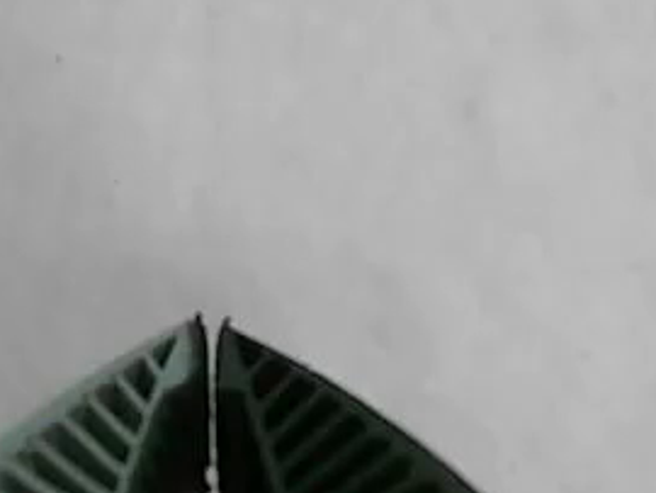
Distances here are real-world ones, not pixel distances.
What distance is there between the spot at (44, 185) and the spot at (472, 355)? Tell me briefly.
Roughly 7.2 cm.

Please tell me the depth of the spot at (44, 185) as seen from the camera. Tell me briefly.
The camera is 17.5 cm from the spot at (44, 185).

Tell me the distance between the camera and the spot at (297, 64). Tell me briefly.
It's 17.2 cm away.

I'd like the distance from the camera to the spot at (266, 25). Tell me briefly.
It's 17.2 cm away.

